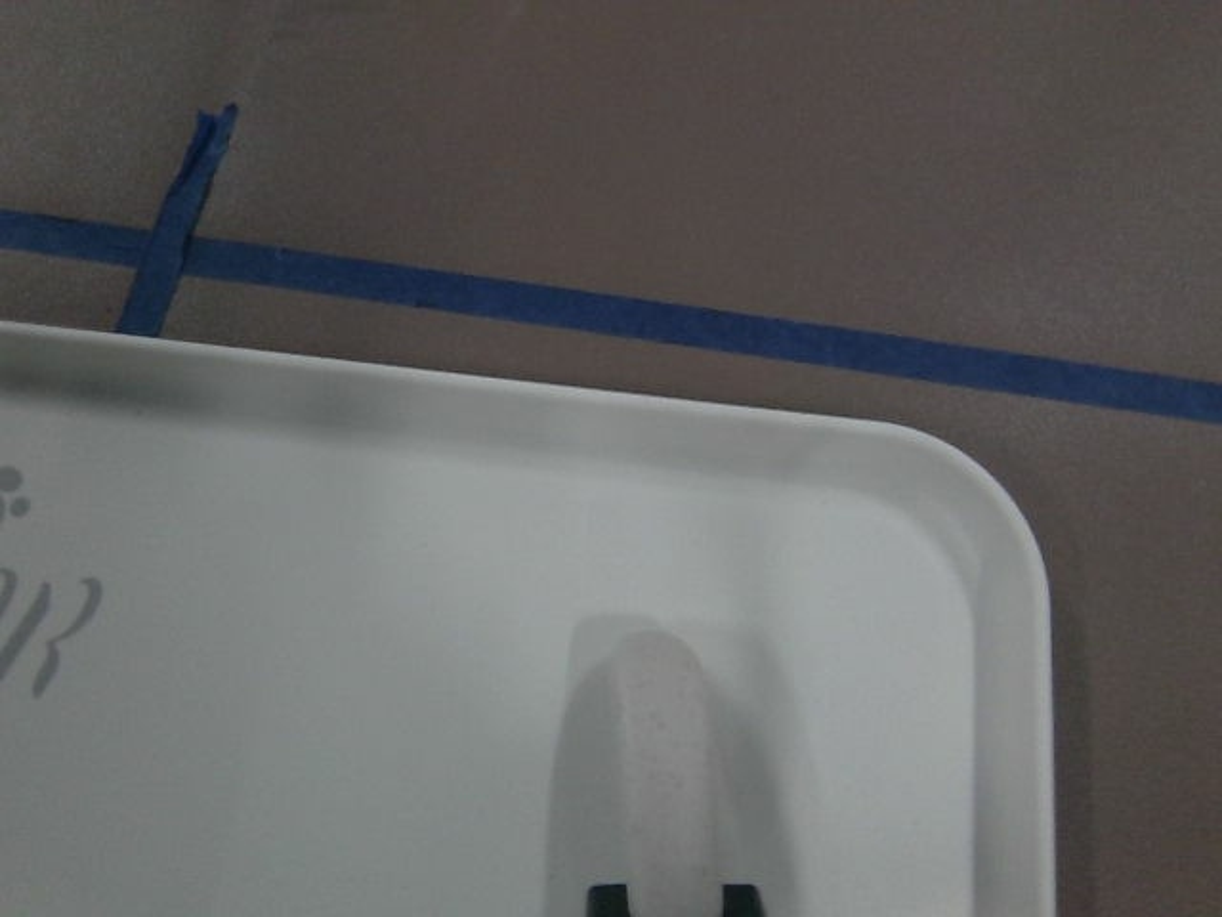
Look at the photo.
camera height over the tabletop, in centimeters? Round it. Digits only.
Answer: 18
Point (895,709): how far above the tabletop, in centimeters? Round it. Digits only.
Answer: 0
